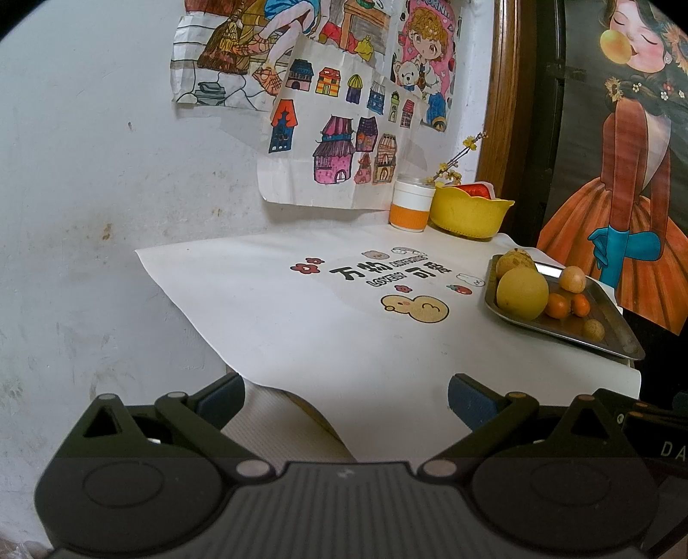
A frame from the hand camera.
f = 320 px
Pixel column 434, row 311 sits 29.5 cm from the camera.
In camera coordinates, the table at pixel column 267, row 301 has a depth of 26.2 cm.
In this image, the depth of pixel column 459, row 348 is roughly 23.9 cm.
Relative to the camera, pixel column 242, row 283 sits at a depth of 28.6 cm.
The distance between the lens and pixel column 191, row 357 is 42.1 cm.
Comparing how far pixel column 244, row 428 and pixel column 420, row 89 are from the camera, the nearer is pixel column 244, row 428.
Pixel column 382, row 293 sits 31.4 cm from the camera.
